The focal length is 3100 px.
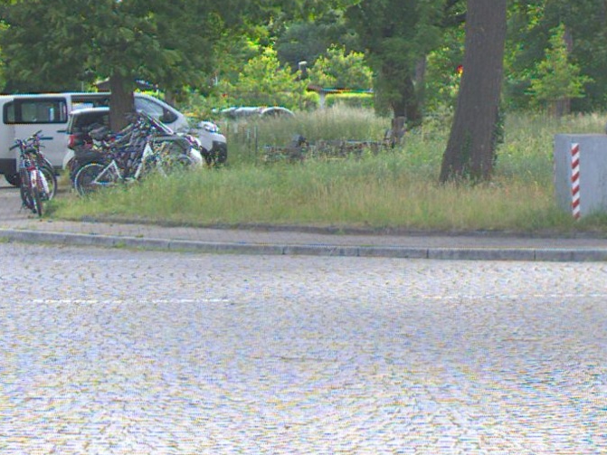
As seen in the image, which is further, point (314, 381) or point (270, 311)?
point (270, 311)

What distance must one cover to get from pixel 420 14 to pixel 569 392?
60584mm

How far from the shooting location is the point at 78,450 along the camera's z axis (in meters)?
13.3

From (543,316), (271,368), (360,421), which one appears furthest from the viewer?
(543,316)

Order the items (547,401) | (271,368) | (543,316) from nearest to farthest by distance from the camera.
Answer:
1. (547,401)
2. (271,368)
3. (543,316)

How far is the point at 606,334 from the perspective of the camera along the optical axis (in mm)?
20079

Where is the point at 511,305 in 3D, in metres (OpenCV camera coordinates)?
(1.53, 0.57, 22.86)

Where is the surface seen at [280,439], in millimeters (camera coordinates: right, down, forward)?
(-102, 940, 13895)

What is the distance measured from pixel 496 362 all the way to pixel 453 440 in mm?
4198

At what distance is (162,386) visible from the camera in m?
16.4

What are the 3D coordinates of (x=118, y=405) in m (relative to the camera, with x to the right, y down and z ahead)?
(-0.92, 0.87, 15.36)

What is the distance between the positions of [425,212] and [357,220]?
805 mm

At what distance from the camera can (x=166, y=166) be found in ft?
151

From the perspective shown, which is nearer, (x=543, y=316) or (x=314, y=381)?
(x=314, y=381)

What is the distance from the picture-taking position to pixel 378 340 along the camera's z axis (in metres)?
19.5

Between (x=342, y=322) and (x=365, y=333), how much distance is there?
0.85 m

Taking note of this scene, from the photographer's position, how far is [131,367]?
57.9 ft

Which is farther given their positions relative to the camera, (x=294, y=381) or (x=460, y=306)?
(x=460, y=306)

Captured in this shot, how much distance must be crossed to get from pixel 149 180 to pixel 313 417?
25.7 m

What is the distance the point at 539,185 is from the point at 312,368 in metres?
23.5

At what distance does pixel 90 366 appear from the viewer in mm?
17623

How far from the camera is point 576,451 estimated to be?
13.5 meters

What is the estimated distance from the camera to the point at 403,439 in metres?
13.9
